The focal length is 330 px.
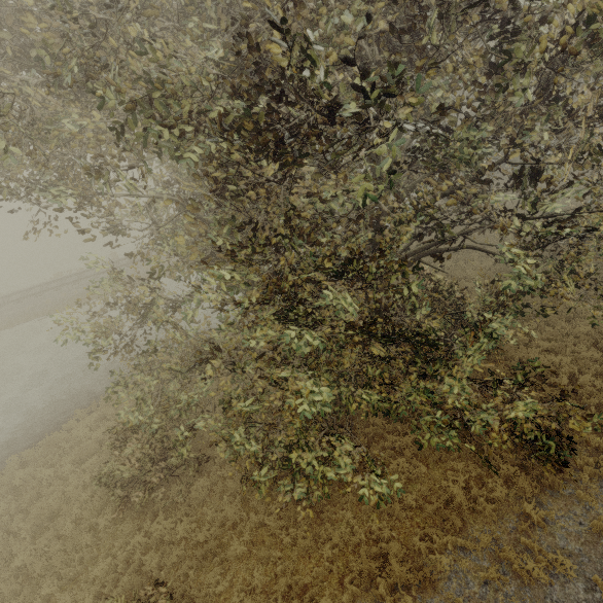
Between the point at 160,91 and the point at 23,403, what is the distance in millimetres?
20035

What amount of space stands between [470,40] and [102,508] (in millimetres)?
16209

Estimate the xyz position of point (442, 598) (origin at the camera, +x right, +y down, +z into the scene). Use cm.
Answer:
(340, 711, 775)

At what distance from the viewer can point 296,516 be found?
32.2ft

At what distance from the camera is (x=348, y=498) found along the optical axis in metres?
10.0

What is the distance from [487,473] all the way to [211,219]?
37.9 feet

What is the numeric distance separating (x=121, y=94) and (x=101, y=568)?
12157 millimetres

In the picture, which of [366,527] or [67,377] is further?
[67,377]

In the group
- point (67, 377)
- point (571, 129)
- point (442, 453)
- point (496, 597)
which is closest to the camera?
point (571, 129)

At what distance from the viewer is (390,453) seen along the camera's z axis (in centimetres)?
1084

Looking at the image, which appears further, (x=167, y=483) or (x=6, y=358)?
(x=6, y=358)

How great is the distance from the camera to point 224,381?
716 cm

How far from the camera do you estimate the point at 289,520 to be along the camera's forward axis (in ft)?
33.0

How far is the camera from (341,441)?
25.6 ft

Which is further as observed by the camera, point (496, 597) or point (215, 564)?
point (215, 564)

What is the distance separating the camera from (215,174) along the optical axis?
456cm

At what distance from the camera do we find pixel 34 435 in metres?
15.3

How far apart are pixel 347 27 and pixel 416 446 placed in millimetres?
11145

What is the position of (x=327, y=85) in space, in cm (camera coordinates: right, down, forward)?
(22, -173, 265)

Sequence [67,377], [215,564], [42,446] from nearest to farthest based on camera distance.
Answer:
[215,564] < [42,446] < [67,377]

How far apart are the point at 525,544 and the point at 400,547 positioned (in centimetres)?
312

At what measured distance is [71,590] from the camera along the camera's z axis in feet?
31.9

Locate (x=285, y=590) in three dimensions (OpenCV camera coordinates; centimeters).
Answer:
(-39, 730, 832)
